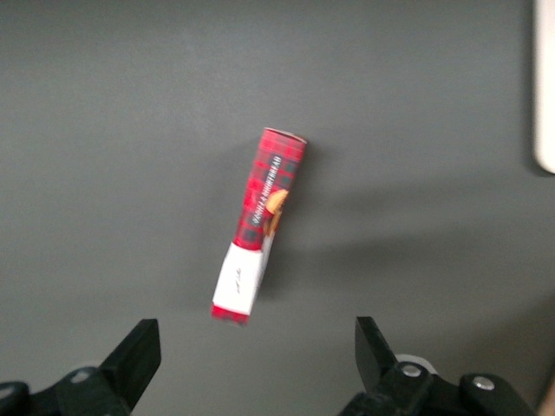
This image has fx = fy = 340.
Are the gripper fingertips closer than 90 mm to the red cookie box at (265,208)? If something is missing from the image, reply unknown.
No
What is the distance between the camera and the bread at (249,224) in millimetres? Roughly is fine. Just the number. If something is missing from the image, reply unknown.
unknown
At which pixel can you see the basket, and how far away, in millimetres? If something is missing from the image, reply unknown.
unknown
